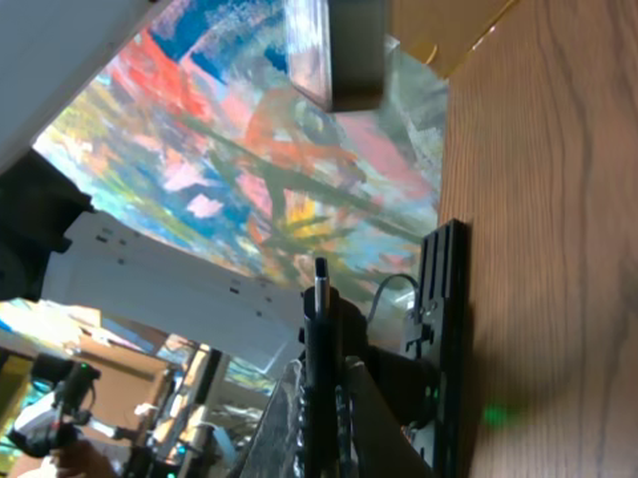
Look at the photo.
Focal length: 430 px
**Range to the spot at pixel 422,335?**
44.1 cm

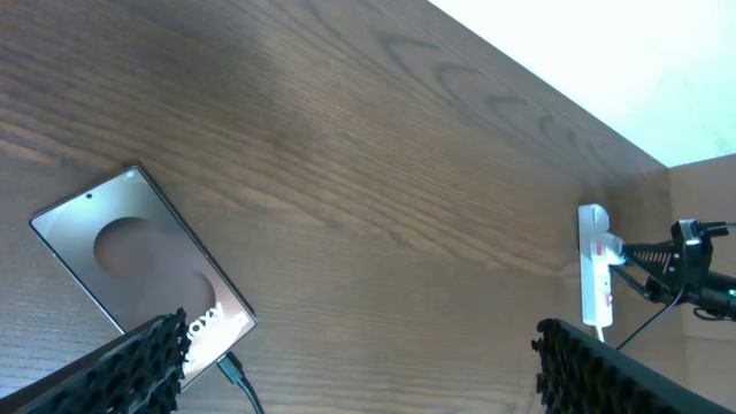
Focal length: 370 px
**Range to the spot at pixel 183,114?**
32.1 cm

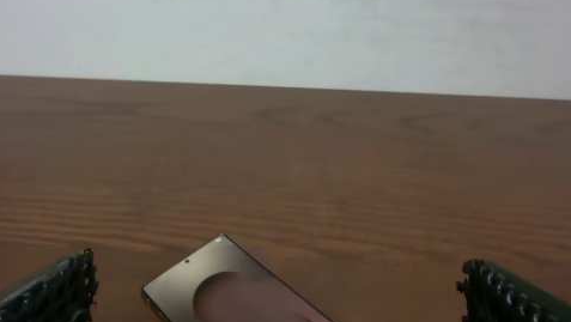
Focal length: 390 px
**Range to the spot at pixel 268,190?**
39.3 cm

